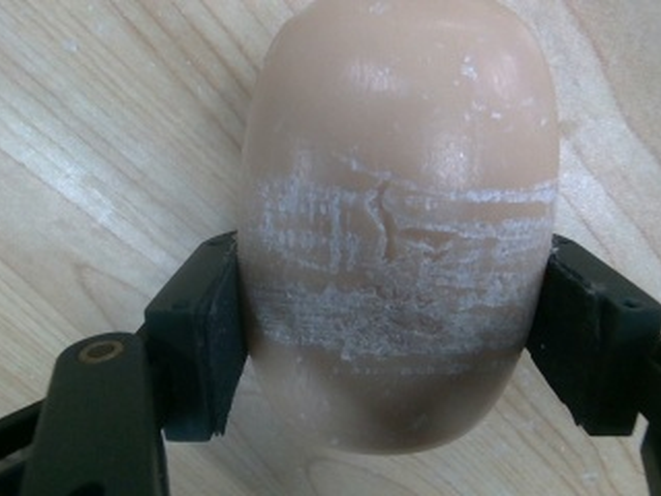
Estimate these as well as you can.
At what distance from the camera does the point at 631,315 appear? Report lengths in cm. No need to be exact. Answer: Looks like 6cm.
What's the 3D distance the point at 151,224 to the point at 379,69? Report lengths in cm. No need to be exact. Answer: roughly 6cm
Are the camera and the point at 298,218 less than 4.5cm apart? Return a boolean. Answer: False
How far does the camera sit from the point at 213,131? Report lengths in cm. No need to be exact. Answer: Close to 9cm.
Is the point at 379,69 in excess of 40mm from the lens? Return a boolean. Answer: True
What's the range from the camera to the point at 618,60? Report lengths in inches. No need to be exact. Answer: 3in or so.
